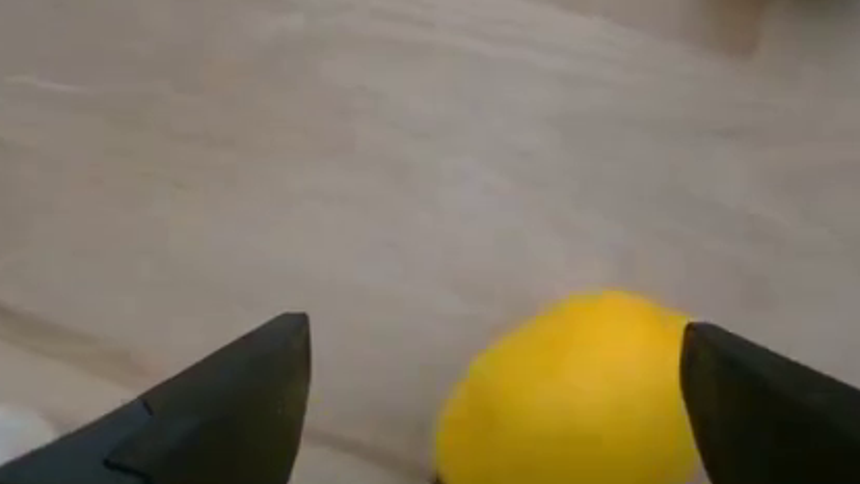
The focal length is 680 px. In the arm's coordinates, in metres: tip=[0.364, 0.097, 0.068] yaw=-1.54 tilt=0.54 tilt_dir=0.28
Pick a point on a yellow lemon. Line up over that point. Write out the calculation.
Yellow lemon: at (572, 412)
Where the gripper would land: (515, 340)
Offset right in the image ≈ 0.013 m
Offset up in the image ≈ -0.014 m
Image right, in the arm's axes = (cos(yaw), sin(yaw)) = (cos(-1.54), sin(-1.54)) = (0.031, -1.000)
Image up, in the arm's axes = (-sin(yaw), cos(yaw)) = (1.000, 0.031)
Move = offset right × image right + offset up × image up = 0.013 × (0.031, -1.000) + (-0.014) × (1.000, 0.031) = (-0.014, -0.013) m
Goal = tip + move = (0.364, 0.097) + (-0.014, -0.013) = (0.350, 0.084) m
Length of the move = √((-0.014)² + (-0.013)²) = 0.019 m
Lined up already (within 0.02 m)? 0.019 < 0.02, so yes
